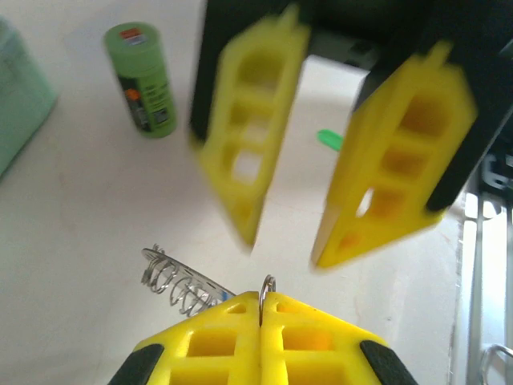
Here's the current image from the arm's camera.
1. Range to the green cylinder at pixel (132, 43)? I need it in centimetres. A rough figure will do.
Roughly 27 cm
2. If you measured the green cylinder at pixel (132, 43) with a tape, what would you get along its longest side? I need it in centimetres. A rough figure will do.
Roughly 11 cm
3. Give me the width of the green cylinder at pixel (132, 43), please. I need it in centimetres. A rough figure will do.
Roughly 4 cm
